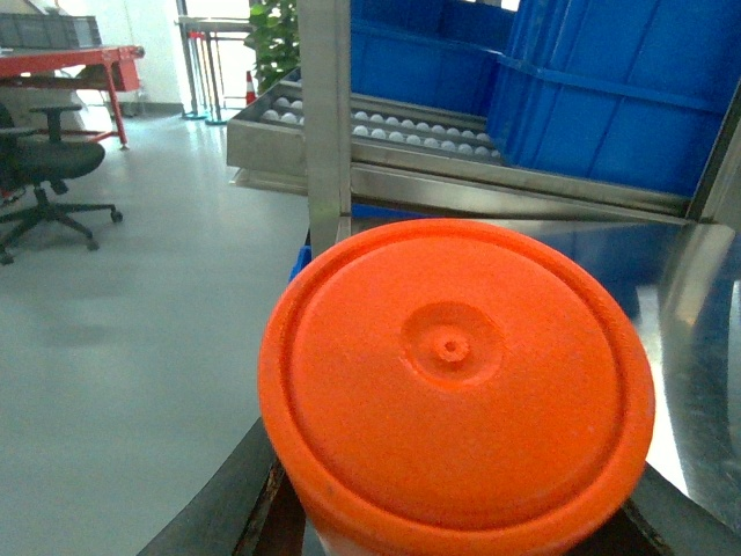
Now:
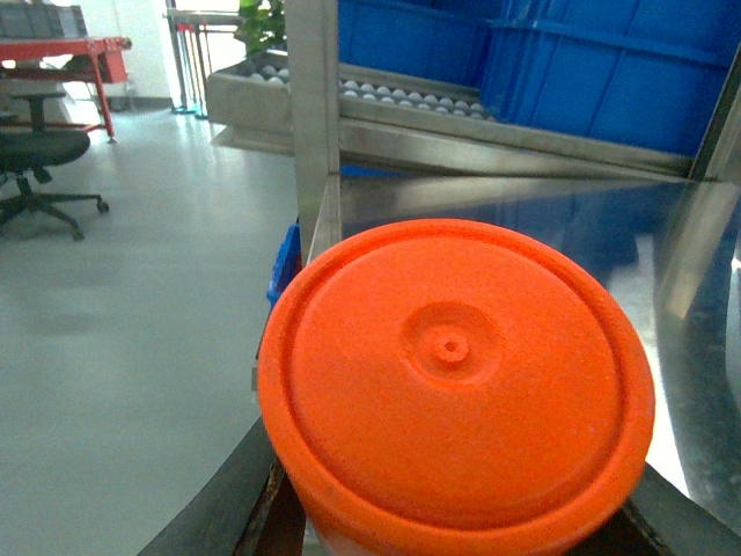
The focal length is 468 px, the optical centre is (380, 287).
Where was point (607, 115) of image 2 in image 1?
[607, 156]
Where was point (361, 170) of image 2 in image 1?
[371, 210]
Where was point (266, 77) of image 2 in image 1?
[280, 111]
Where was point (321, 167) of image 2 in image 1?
[333, 208]
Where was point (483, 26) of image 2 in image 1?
[489, 58]
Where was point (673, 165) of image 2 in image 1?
[670, 205]
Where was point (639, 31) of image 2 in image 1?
[638, 81]
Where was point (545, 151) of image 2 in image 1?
[547, 192]
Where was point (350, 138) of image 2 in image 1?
[361, 182]
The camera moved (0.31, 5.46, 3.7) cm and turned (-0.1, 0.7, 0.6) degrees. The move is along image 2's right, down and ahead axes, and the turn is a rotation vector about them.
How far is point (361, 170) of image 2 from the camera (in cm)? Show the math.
Match in image 1: (371, 210)
Lens distortion: small
With the camera's turn undone = (371, 210) rotated by (0.1, -0.7, -0.6) degrees = (364, 209)
Shift in y = 209 - 170 = 39 px
Pixels from centre = 209 - 287 = -78 px
Depth = (focal length · move down - pixels from centre · move ahead) / shift = (468 · 5.46 - (-78) · 3.7) / 39 = (2555.28 - (-288.6)) / 39 = 2843.88 / 39 = 72.9 cm
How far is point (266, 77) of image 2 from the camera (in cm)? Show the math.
Match in image 1: (280, 111)
Lens distortion: small
With the camera's turn undone = (280, 111) rotated by (0.1, -0.7, -0.6) degrees = (272, 111)
Shift in y = 111 - 77 = 34 px
Pixels from centre = 111 - 287 = -176 px
Depth = (focal length · move down - pixels from centre · move ahead) / shift = (468 · 5.46 - (-176) · 3.7) / 34 = (2555.28 - (-651.2)) / 34 = 3206.48 / 34 = 94.3 cm
